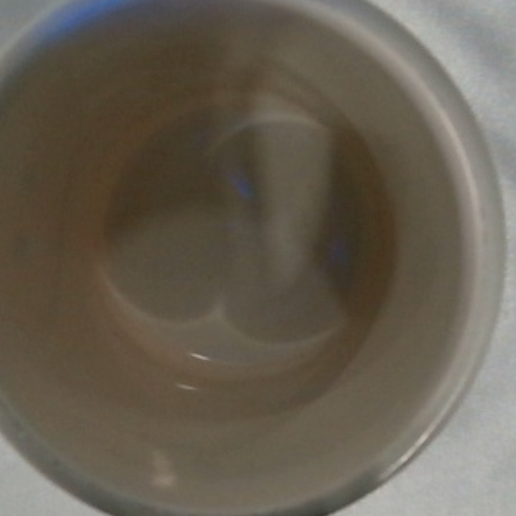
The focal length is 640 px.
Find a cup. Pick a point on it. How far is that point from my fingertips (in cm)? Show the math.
Where the fingertips would meet: at (224, 510), depth ≈ 16.4 cm
Cup: at (217, 222), depth ≈ 18.2 cm
Ahead = object depth - fingertip depth = 18.2 - 16.4 = 1.8 cm
Right of the fingertips ≈ -0.3 cm
Down from the fingertips ≈ -7.6 cm
Straight-line distance = √(ahead² + right² + down²) = √(1.8² + (-0.3)² + (-7.6)²) = 7.8 cm
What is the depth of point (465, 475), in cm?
19.7
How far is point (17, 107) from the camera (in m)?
0.11
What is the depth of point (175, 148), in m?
0.18
